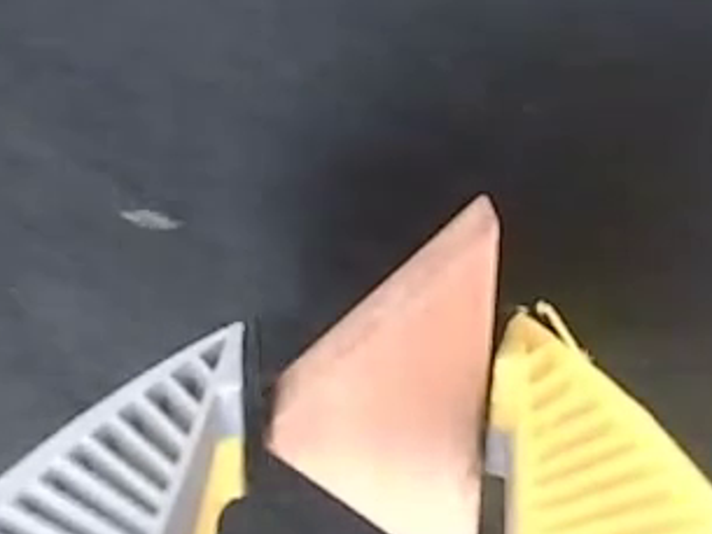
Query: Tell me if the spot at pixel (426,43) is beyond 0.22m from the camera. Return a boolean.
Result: false
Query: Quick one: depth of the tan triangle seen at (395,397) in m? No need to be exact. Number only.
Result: 0.12
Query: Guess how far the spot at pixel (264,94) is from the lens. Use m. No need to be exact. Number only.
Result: 0.11
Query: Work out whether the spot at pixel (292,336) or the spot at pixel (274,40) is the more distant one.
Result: spot at pixel (292,336)
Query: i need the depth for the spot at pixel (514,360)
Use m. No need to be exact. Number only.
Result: 0.12
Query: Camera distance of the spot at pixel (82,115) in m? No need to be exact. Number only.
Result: 0.11
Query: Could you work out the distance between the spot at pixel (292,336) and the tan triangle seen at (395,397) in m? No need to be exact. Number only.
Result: 0.02
